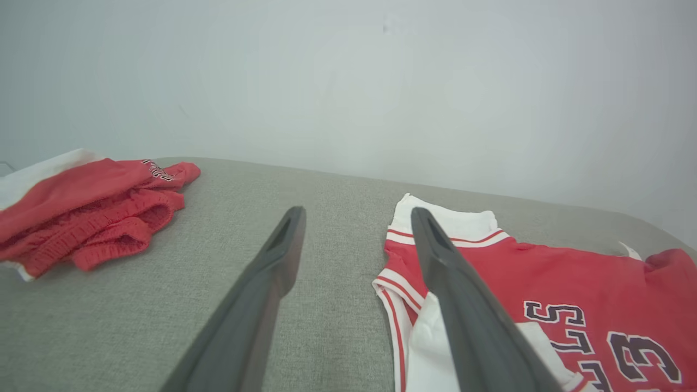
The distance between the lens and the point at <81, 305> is 19.5 centimeters.
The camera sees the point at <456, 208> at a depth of 40.3 centimeters.
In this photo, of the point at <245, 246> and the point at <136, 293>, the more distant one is the point at <245, 246>.
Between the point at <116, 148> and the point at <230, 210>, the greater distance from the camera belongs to the point at <116, 148>.
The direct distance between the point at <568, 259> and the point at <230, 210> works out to 42.1 centimeters.
